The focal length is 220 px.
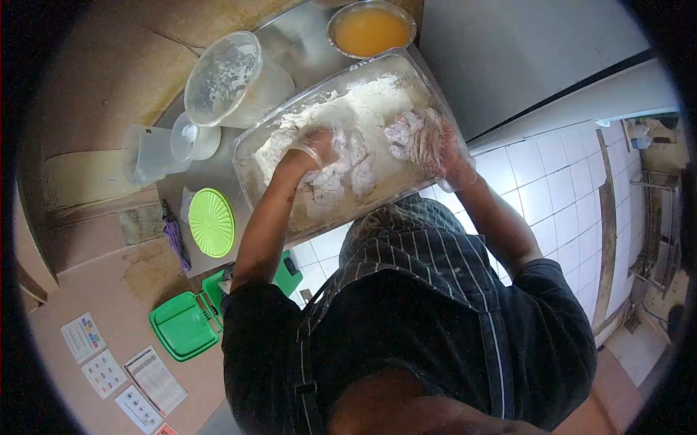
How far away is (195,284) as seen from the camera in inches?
50.00

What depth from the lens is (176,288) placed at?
1.217 m

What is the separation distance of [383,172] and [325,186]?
5.97 inches

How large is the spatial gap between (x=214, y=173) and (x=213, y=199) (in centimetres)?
12.0

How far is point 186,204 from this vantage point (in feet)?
2.336

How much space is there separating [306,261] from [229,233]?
903 mm

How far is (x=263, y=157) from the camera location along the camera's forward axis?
604mm

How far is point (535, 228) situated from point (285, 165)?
181.3 centimetres

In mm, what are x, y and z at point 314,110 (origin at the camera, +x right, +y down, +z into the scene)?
(-107, -284, 524)

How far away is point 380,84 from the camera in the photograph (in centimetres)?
51.1

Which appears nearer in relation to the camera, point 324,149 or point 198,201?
point 324,149

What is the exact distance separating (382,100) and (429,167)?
25.6 centimetres

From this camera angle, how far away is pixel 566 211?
1.218 m

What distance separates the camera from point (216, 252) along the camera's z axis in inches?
28.06

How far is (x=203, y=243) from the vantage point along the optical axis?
2.374 ft

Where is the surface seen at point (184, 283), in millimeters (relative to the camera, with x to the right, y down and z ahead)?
(-1283, 483, 1258)

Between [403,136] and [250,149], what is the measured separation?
42.6 centimetres

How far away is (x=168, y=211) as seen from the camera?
744 mm

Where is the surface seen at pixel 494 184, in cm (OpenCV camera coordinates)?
(100.1, -25.6, 137.5)

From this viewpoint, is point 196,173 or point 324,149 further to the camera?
point 196,173
